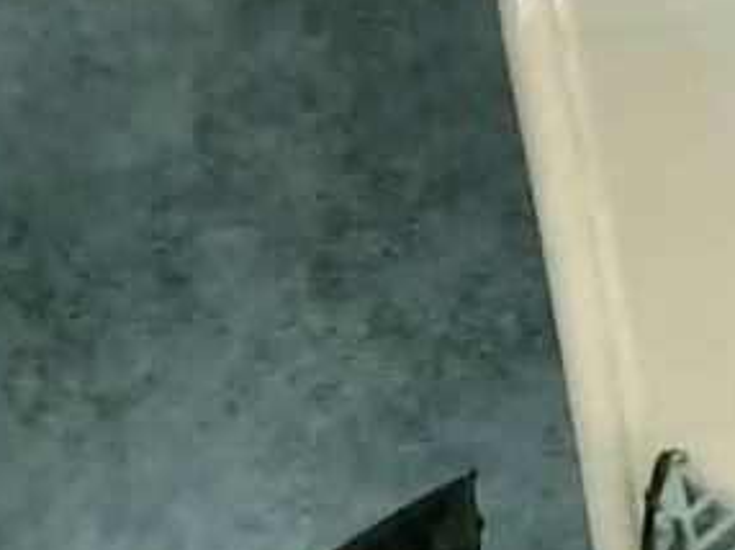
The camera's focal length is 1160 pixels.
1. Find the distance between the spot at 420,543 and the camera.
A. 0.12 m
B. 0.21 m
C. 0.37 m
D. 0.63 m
A. 0.12 m
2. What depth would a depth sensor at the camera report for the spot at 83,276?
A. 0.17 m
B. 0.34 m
A. 0.17 m
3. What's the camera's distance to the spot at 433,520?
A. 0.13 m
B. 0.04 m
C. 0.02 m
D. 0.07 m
A. 0.13 m
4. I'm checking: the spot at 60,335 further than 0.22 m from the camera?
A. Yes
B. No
B. No
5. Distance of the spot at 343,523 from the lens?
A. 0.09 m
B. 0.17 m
B. 0.17 m
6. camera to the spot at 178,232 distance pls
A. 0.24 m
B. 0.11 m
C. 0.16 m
C. 0.16 m
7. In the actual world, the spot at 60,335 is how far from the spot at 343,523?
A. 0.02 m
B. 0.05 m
B. 0.05 m
